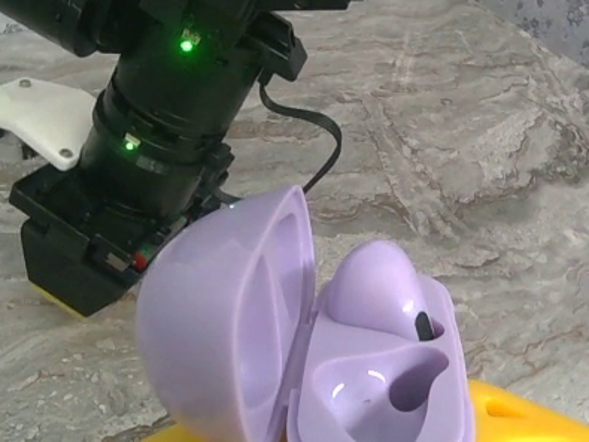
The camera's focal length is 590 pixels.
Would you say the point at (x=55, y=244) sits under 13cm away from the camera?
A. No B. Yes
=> A
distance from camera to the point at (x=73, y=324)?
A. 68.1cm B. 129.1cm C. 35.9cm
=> C
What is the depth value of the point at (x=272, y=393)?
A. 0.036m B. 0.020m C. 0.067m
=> C
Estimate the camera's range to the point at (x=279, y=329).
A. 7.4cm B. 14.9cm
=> A
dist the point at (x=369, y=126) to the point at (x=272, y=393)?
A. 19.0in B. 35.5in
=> A
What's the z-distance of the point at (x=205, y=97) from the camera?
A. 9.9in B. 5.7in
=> A
